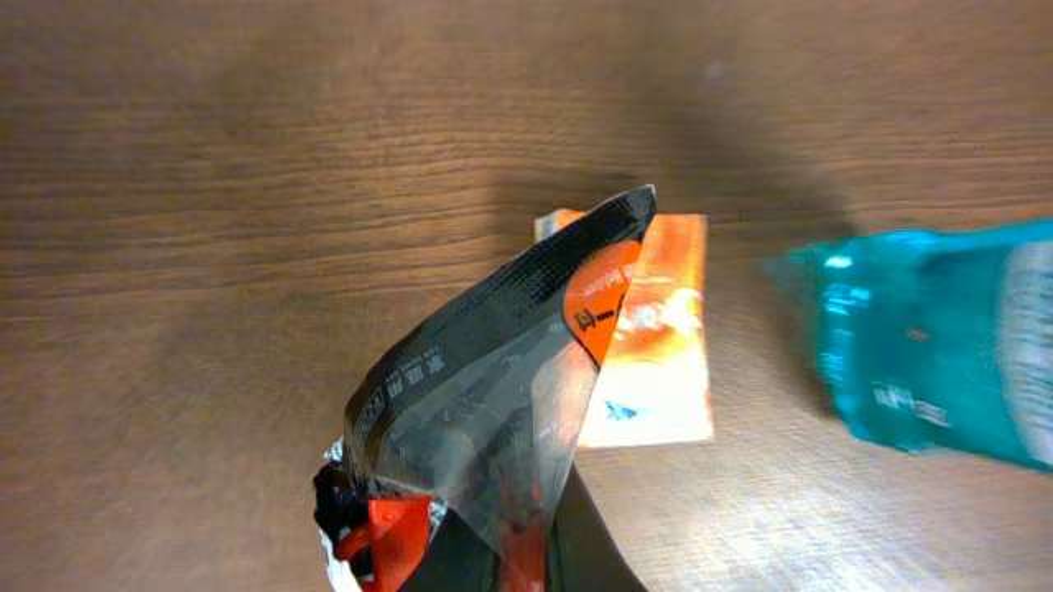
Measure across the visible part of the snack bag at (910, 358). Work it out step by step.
Real size: about 7.3 cm
Edges: (910, 231), (910, 449)
Size in pixels = 449 - 231 = 218 px
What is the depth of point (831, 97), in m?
0.218
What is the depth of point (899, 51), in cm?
22.3
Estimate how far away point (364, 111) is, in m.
0.191
